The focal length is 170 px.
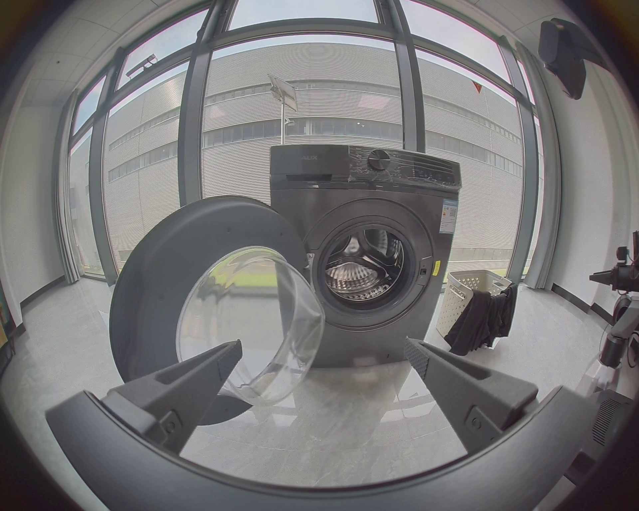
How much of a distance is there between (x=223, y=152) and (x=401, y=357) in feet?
5.198

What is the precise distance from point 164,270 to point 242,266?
12.2 centimetres

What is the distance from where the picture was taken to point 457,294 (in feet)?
2.292

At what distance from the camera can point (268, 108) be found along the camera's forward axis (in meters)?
0.904

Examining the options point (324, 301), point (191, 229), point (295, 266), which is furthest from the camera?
point (324, 301)

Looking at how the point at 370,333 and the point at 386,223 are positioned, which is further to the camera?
the point at 370,333

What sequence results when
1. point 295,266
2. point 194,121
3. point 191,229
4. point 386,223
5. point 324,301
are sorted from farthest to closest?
point 194,121
point 324,301
point 386,223
point 295,266
point 191,229

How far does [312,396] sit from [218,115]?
1.707 meters

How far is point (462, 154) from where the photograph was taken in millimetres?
943

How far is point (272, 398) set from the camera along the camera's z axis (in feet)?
0.765

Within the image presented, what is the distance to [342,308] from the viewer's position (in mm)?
582

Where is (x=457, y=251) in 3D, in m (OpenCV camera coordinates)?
(1.169, -0.036, 1.223)

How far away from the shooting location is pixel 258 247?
304 millimetres

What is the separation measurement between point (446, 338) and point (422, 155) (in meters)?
0.852

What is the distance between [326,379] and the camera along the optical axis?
63.6cm

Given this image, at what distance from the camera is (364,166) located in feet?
1.411

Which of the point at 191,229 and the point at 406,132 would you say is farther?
the point at 406,132

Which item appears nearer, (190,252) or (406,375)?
(190,252)

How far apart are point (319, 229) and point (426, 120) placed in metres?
1.170

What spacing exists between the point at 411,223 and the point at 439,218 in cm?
10.1

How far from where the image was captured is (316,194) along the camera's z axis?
0.456 m

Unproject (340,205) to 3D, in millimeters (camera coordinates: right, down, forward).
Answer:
(62, -139, 468)

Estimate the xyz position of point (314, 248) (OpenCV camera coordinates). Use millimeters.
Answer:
(-14, -21, 514)
